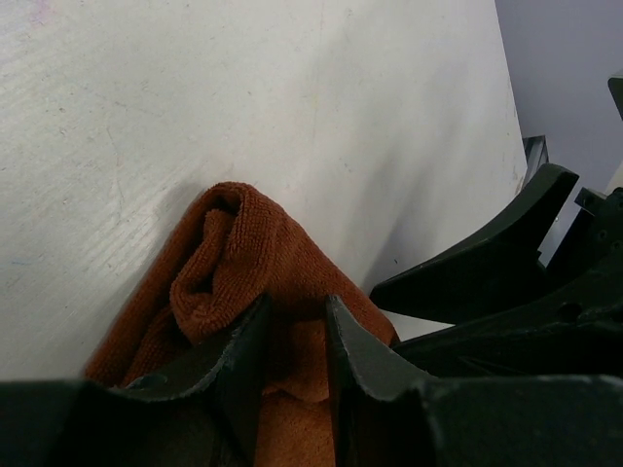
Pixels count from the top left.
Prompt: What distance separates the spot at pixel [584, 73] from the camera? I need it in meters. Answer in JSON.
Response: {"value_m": 0.440}

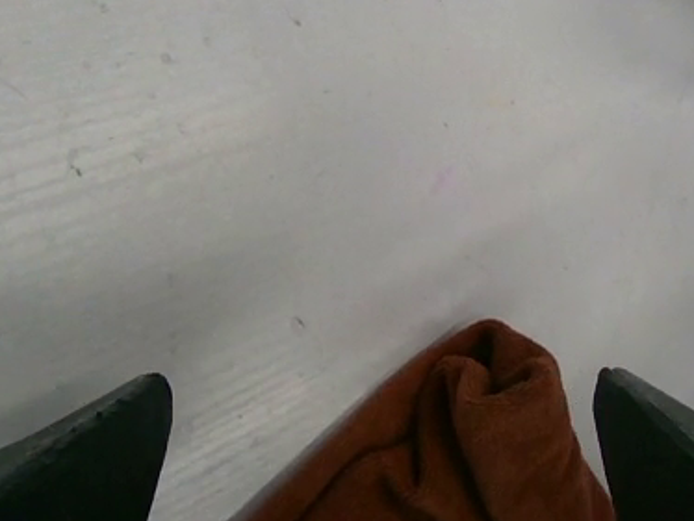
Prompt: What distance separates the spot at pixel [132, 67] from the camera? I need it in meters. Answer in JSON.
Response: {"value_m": 0.201}

